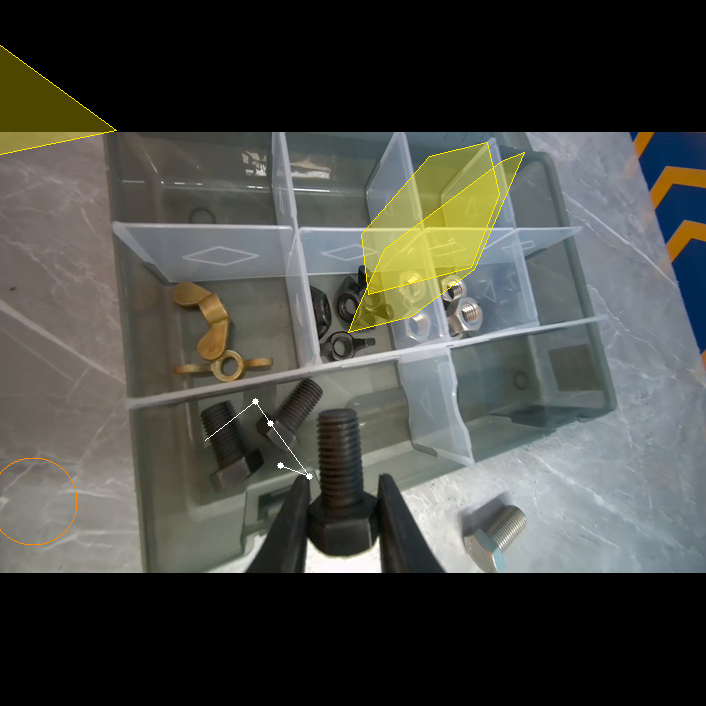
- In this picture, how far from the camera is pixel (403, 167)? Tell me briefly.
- Its depth is about 14.8 cm.
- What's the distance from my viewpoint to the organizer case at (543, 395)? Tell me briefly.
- 22.7 cm from the camera.
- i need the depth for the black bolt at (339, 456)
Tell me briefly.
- Roughly 8.3 cm from the viewpoint.
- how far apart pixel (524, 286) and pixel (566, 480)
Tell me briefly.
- Close to 18.5 cm.
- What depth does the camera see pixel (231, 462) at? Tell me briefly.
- Somewhere near 12.7 cm.
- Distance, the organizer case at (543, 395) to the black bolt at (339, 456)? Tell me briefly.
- About 23.5 cm, straight-line.
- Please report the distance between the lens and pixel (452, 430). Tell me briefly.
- It's about 13.9 cm away.
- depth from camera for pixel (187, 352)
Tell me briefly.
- Estimated at 14.6 cm.
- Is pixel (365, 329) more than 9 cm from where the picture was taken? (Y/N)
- Y
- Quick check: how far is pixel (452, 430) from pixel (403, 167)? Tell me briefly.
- Approximately 14.8 cm.
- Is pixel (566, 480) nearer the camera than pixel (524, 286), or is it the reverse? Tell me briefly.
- The nearer one is pixel (524, 286).
